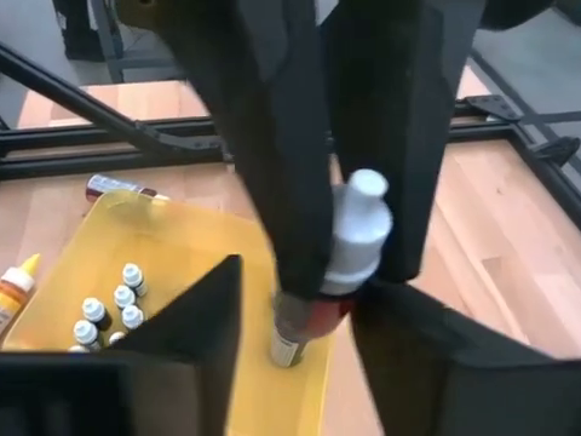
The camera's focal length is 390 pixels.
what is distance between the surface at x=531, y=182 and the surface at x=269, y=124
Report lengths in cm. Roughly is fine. I'd say 59 cm.
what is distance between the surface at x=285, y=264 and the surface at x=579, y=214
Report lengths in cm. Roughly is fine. I'd say 56 cm.
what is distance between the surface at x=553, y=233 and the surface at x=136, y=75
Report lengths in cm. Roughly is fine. I'd say 180 cm.
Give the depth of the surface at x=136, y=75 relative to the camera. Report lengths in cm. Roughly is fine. About 179 cm from the camera.
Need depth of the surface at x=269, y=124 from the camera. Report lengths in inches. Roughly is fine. I'd say 3 in.
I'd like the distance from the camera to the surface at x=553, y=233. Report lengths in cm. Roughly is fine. 51 cm from the camera.
